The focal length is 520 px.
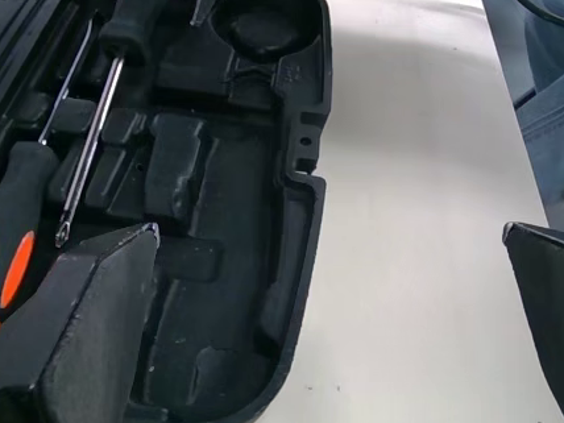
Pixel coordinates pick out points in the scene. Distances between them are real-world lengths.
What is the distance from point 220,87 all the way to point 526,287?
0.598 ft

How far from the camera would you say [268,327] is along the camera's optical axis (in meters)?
0.176

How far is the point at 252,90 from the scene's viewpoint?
0.252 m

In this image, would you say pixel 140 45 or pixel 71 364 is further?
pixel 140 45

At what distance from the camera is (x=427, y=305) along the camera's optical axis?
209mm

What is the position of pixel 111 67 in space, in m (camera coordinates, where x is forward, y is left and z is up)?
(0.238, 0.077, 0.065)

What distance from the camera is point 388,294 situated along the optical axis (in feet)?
0.690

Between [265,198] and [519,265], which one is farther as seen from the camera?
[265,198]

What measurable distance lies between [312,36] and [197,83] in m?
0.071

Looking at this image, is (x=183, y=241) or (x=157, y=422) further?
(x=183, y=241)

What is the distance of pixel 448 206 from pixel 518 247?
147 millimetres

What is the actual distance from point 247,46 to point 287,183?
0.313 ft

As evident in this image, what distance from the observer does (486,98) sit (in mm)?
287

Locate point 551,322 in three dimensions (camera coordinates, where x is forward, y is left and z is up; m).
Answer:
(0.085, -0.045, -0.018)

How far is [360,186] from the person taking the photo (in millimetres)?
241

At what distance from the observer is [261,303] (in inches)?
7.30

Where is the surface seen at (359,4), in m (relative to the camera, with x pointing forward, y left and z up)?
(0.322, -0.048, 0.128)

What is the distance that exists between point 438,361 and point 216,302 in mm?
86

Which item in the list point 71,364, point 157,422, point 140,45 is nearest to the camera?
point 71,364

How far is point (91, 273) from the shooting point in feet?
0.238

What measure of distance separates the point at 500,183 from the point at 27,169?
210 millimetres

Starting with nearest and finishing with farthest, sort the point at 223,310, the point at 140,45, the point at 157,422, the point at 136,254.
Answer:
the point at 136,254, the point at 157,422, the point at 223,310, the point at 140,45

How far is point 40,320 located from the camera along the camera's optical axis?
65mm
